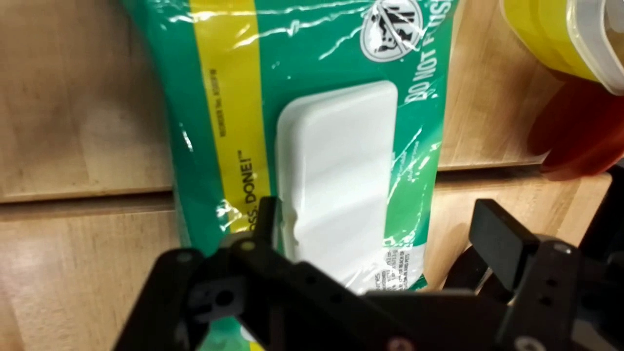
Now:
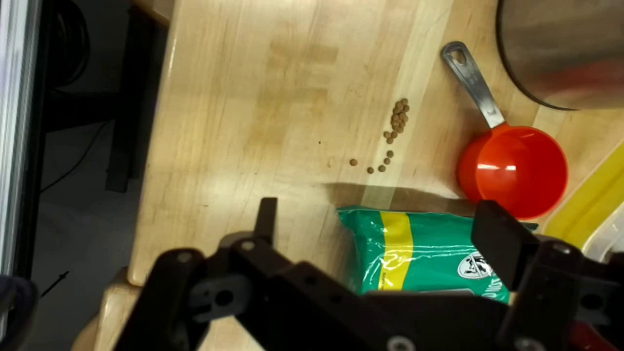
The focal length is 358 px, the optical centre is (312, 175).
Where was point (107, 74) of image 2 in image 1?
out of view
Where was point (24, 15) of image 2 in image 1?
out of view
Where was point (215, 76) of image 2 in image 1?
out of view
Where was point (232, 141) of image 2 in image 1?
out of view
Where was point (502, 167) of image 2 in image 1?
out of view
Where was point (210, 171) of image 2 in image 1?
out of view
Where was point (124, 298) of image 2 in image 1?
out of view
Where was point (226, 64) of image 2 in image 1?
out of view
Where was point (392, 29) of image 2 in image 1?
out of view
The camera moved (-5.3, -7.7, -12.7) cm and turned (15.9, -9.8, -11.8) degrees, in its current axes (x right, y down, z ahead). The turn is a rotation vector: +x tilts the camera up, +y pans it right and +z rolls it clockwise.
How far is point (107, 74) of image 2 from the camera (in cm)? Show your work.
In image 1: out of view, so can't triangulate
Depth by eye ~ 110.6 cm
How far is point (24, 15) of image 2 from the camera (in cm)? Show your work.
In image 1: out of view, so can't triangulate
Depth by eye ~ 39.4 cm
